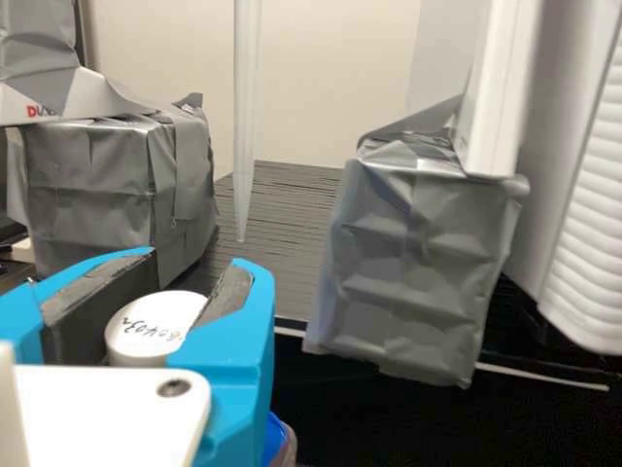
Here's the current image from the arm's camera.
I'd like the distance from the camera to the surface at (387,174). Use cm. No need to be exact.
20
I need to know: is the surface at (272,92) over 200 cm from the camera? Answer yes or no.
no
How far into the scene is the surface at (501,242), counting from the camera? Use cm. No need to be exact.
20
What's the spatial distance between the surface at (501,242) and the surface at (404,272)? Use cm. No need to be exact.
5
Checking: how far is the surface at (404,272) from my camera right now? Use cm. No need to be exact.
22
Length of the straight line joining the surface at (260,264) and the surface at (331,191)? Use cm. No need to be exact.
28
